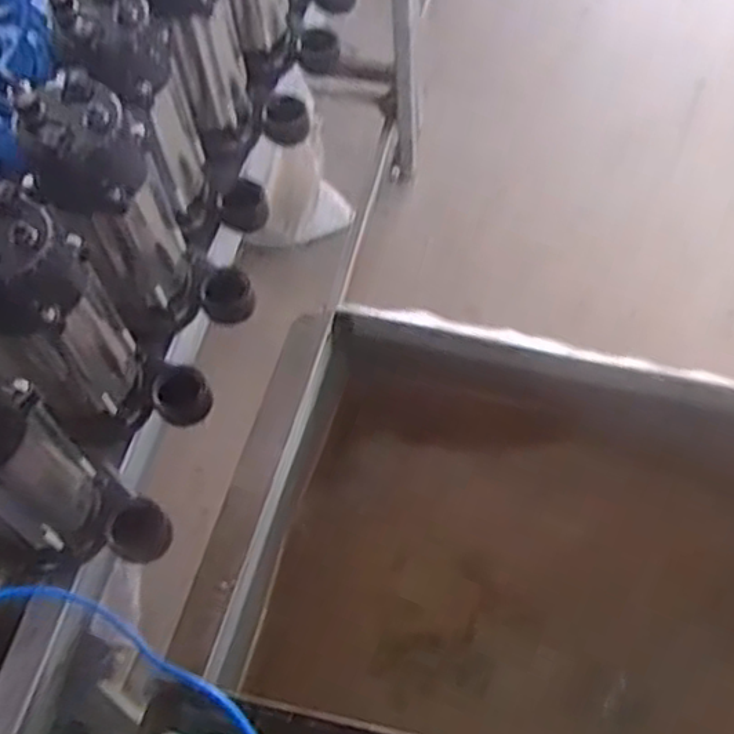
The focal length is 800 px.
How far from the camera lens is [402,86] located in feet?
6.218

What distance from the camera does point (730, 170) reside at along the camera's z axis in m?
1.957

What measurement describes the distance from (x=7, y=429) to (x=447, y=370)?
18.34 inches

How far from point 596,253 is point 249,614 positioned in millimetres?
1407

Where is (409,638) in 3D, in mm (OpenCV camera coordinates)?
(52, 327, 908)

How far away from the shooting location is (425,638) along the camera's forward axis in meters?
0.908

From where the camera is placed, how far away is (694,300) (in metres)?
1.856

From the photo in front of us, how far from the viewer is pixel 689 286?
1.861m

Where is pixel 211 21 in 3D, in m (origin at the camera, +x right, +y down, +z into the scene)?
(-0.147, -0.330, 0.911)

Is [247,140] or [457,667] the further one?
[247,140]

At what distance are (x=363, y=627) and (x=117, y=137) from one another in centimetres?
55.5

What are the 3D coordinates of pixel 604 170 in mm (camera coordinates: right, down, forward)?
(584, -446, 1997)

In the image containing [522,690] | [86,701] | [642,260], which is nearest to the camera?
[86,701]

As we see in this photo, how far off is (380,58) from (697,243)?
2.676 ft

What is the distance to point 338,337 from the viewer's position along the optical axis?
2.992 ft

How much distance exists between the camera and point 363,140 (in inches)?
76.02

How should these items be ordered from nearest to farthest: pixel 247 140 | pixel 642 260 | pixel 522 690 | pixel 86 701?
pixel 86 701, pixel 522 690, pixel 247 140, pixel 642 260

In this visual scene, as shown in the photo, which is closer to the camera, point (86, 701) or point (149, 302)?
point (86, 701)

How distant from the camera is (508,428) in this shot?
0.920 m

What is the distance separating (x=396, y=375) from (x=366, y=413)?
0.056 m

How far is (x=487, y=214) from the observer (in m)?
1.993

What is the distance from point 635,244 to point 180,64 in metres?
1.275

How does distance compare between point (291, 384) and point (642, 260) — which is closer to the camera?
point (291, 384)
